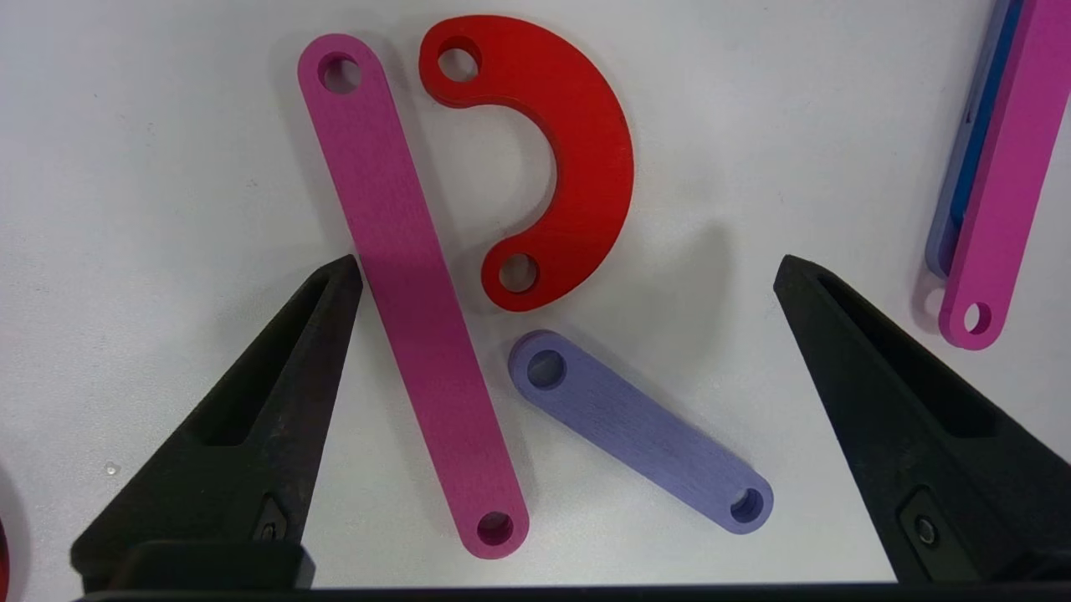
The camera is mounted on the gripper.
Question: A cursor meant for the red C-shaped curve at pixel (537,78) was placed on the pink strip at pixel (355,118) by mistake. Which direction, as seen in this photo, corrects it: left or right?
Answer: right

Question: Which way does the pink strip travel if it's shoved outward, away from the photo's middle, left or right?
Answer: left

